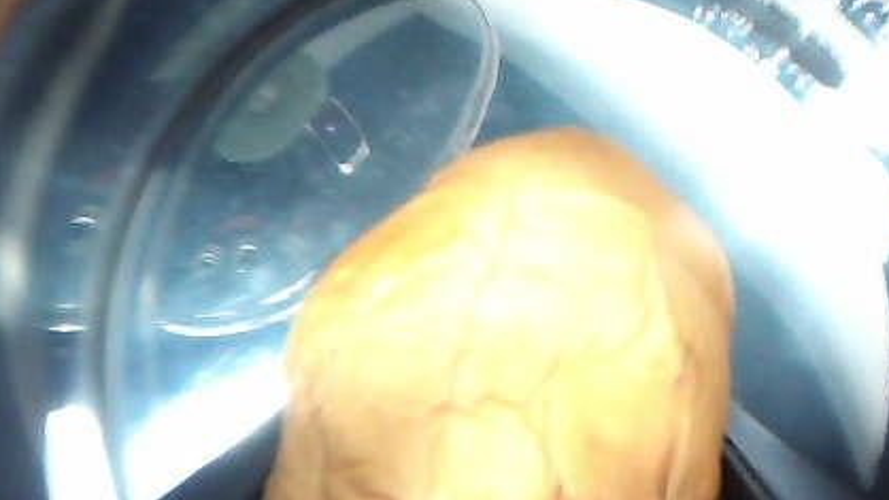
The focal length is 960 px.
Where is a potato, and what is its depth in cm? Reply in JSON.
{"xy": [496, 430], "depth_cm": 8.6}
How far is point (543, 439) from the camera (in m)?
0.09
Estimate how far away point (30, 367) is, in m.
0.15
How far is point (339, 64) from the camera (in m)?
0.16
